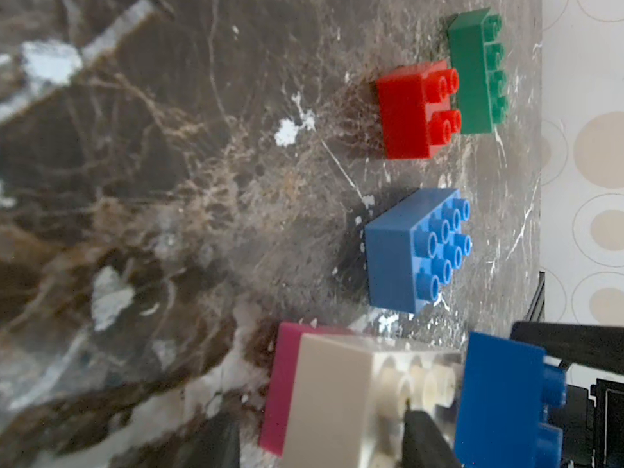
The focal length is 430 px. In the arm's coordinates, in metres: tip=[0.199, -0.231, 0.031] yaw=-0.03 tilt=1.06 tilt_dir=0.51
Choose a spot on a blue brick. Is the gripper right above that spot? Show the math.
Blue brick: pixel (508, 444)
Where the gripper would land: (316, 435)
Offset right in the picture ≈ 0.036 m
Offset up in the picture ≈ -0.009 m
Picture right, in the arm's axes = (cos(yaw), sin(yaw)) = (cos(-0.03), sin(-0.03)) = (1.000, -0.030)
Picture up, in the arm's axes = (-sin(yaw), cos(yaw)) = (0.030, 1.000)
Move = offset right · picture right + offset up · picture up = 0.036 · (1.000, -0.030) + (-0.009) · (0.030, 1.000) = (0.036, -0.010) m
New position = tip + move = (0.199, -0.231) + (0.036, -0.010) = (0.235, -0.241) m
Length of the move = √(0.036² + (-0.010)²) = 0.037 m
Lined up (within 0.02 m)? 0.037 ≥ 0.02, so no
